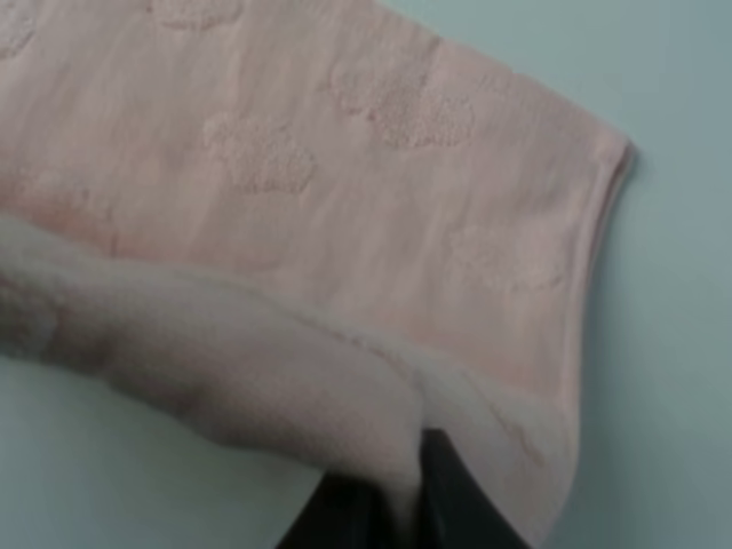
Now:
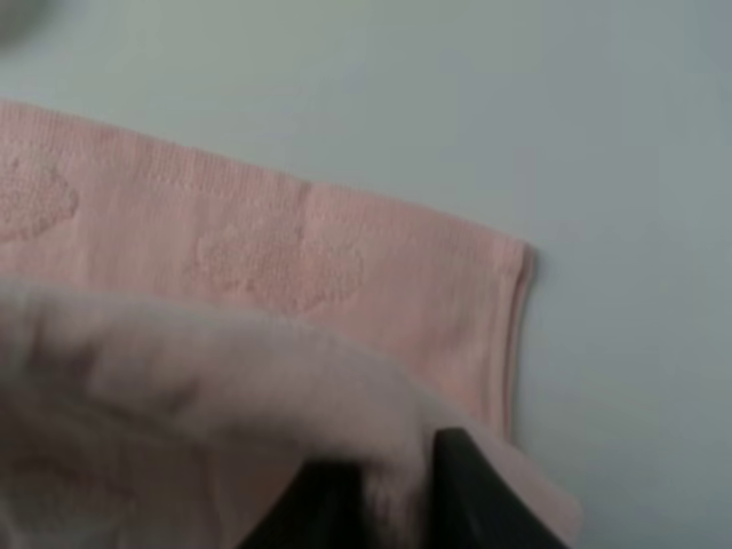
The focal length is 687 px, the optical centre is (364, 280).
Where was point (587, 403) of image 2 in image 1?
[686, 279]
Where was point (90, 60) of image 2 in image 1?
out of view
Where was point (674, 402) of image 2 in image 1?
out of view
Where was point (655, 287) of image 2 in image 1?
out of view
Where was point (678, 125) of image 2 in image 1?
out of view
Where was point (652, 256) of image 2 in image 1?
out of view
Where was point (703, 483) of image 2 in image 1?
out of view
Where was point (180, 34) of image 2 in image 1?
out of view
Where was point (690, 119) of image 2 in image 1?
out of view
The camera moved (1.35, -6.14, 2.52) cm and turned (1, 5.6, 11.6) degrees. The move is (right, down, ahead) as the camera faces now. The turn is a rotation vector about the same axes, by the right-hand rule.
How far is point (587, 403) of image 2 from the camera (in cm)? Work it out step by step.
Match in image 1: (686, 279)
Lens distortion: small
With the camera's turn undone = (686, 279) rotated by (-1, -5.6, -11.6) degrees = (602, 235)
Parallax in y = 235 − 403 = -168 px
Pixels from centre = 235 − 280 = -45 px
Depth = (focal length × move down − pixels from centre × move ahead) ÷ parallax = (687 × (-6.14) − (-45) × 2.52) ÷ (-168) = (-4218.18 − (-113.4)) ÷ (-168) = -4104.78 ÷ (-168) = 24.4 cm
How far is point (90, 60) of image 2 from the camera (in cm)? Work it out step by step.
Match in image 1: out of view, so can't triangulate
Depth ≈ 23.2 cm
